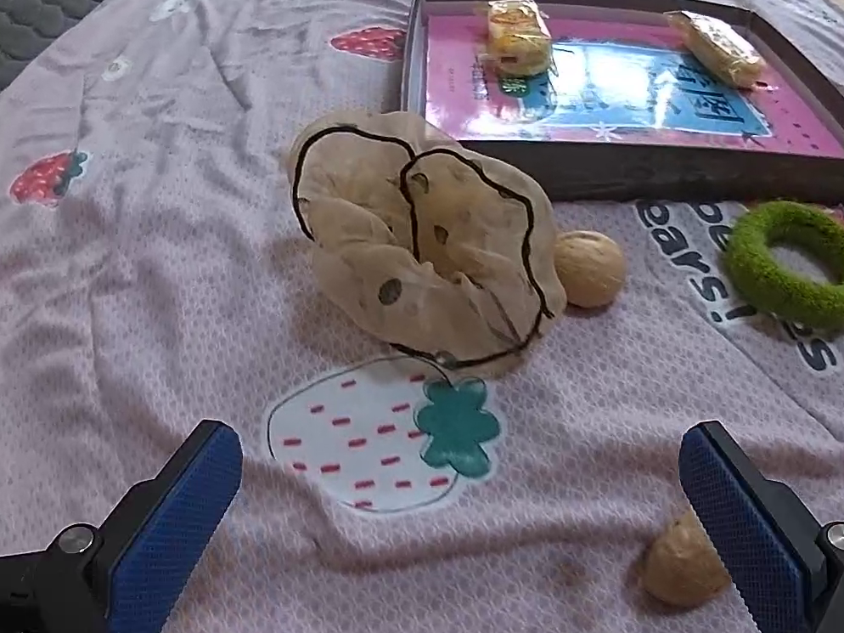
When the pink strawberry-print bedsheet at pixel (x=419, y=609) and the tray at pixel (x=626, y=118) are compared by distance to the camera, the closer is the pink strawberry-print bedsheet.
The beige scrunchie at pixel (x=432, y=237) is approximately 7.2 cm in width.
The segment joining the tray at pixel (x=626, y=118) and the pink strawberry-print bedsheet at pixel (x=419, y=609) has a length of 27.6 cm.
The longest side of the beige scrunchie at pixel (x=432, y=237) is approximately 11.1 cm.
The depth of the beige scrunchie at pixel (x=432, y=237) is 19.4 cm.
